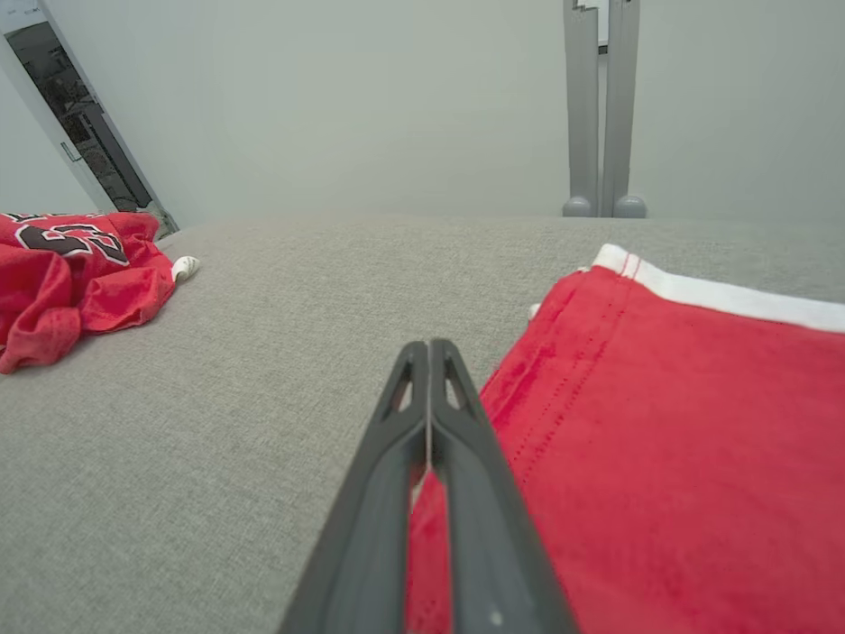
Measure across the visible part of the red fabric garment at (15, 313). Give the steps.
Real span: about 12.6 cm
Edge pixels: (11, 371), (24, 215)
Apparent span = sqrt((24 - 11)^2 + (371 - 215)^2) = 157 px
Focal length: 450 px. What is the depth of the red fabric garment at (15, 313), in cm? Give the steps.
Distance from the camera = focal length * real span / apparent span = 450 * 12.6 / 157 = 36.1 cm
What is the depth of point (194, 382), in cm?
26.9
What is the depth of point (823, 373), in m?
0.132
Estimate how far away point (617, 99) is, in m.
0.535
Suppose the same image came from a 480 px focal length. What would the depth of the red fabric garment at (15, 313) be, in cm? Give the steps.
Distance from the camera = focal length * real span / apparent span = 480 * 12.6 / 157 = 38.5 cm
